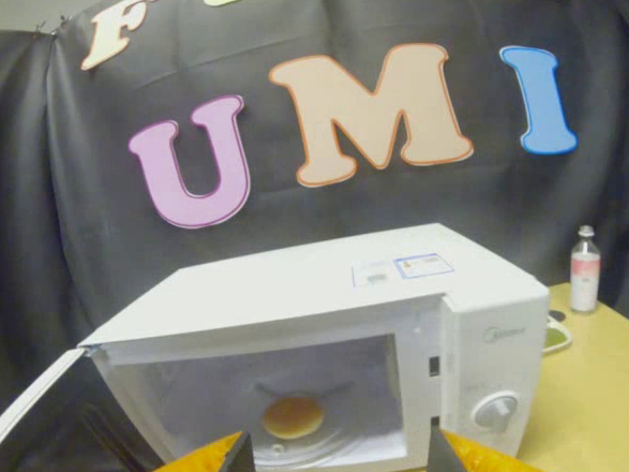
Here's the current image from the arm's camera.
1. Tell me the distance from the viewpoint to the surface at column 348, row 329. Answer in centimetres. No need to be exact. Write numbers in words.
twenty-six centimetres
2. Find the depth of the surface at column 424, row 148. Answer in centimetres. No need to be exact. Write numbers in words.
sixty-five centimetres
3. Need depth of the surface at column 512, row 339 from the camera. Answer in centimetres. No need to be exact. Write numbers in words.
twenty-two centimetres
